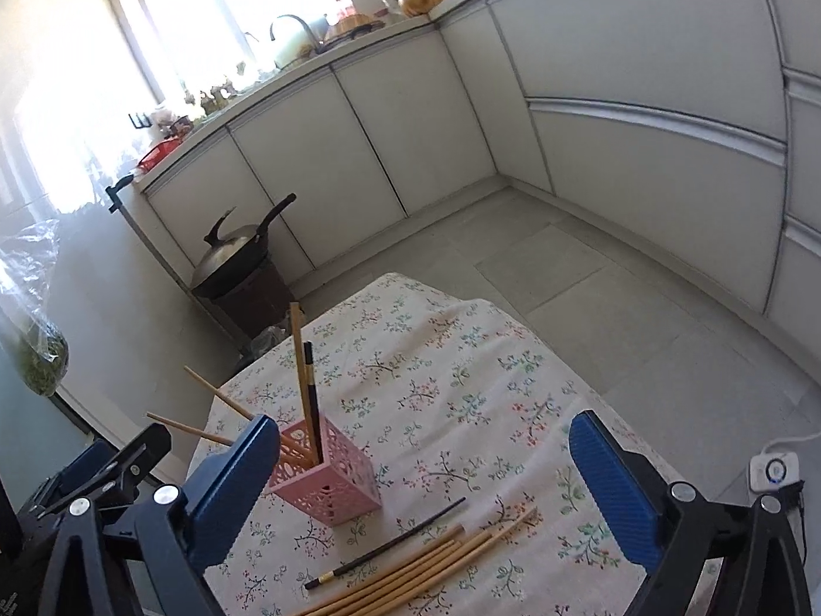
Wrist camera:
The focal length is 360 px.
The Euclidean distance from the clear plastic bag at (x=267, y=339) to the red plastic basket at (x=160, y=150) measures 892 millimetres.
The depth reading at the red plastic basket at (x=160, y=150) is 974 millimetres.
